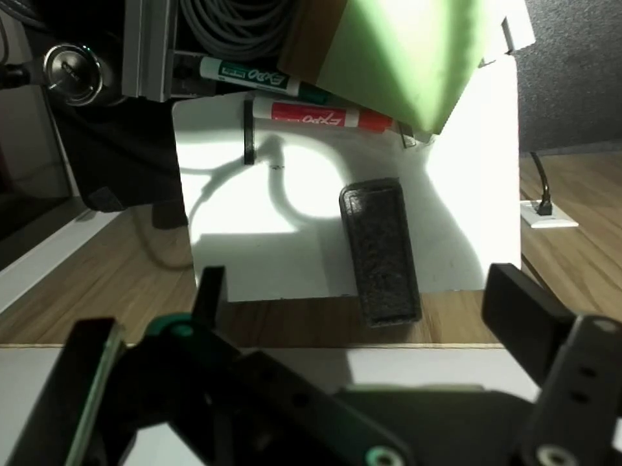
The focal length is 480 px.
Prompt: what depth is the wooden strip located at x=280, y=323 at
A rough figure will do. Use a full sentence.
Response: The wooden strip located at x=280, y=323 has a depth from the camera of 73 cm.

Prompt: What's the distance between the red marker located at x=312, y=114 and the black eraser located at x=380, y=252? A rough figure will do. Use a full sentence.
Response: Going straight from the red marker located at x=312, y=114 to the black eraser located at x=380, y=252 covers 14 cm.

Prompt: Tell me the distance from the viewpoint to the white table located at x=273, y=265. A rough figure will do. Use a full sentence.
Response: From the viewpoint of this photo, the white table located at x=273, y=265 is 46 cm away.

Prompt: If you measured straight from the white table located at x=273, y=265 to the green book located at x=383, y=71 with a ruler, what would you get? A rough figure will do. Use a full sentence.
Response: distance from the white table located at x=273, y=265 to the green book located at x=383, y=71 is roughly 20 cm

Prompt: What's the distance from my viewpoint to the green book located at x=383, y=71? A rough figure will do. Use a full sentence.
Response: The green book located at x=383, y=71 is at a depth of 38 cm.

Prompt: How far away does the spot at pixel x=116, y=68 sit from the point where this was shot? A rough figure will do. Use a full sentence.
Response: From where the picture was taken, the spot at pixel x=116, y=68 is about 44 cm away.

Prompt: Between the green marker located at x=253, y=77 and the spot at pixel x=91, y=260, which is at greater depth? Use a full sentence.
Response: Out of the green marker located at x=253, y=77 and the spot at pixel x=91, y=260, the one further from the camera is the spot at pixel x=91, y=260.

